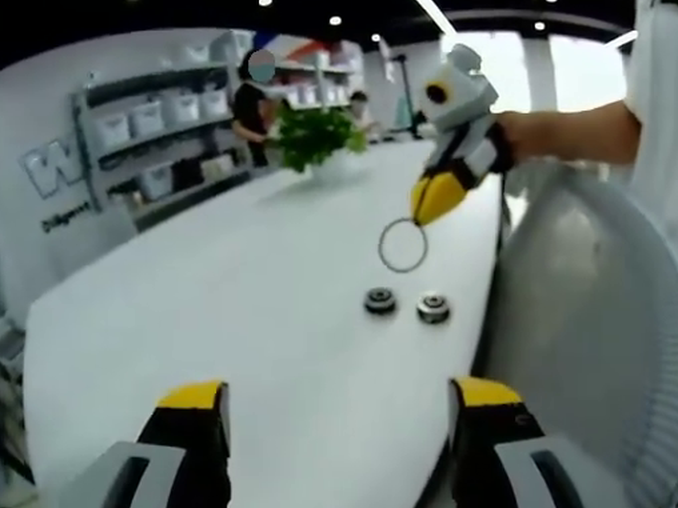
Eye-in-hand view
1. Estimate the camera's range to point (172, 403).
8.1 centimetres
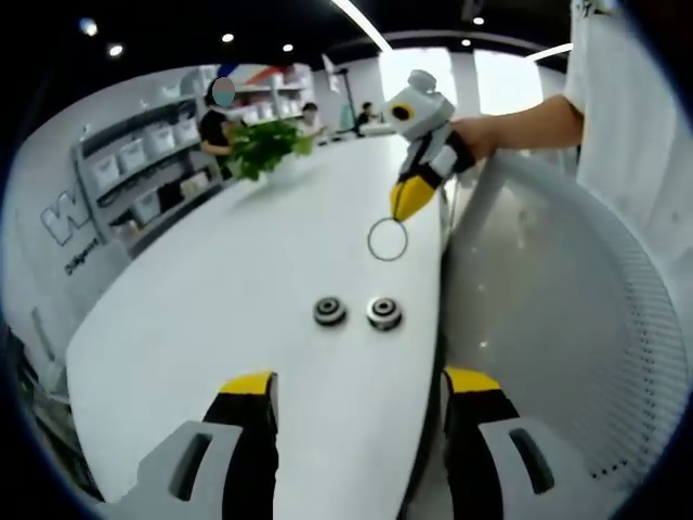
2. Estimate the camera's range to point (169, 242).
72.0 centimetres
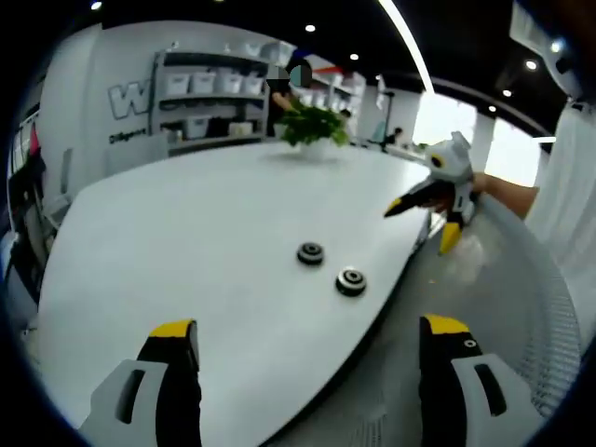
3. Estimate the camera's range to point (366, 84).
410.3 centimetres
